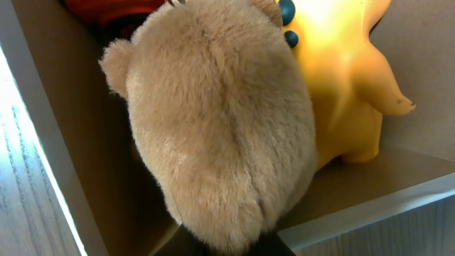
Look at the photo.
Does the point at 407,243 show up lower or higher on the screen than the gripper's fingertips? lower
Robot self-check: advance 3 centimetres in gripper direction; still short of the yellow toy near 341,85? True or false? true
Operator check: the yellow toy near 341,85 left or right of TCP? right
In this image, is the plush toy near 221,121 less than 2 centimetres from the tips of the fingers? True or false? false
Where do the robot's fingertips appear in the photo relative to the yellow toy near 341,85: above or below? below
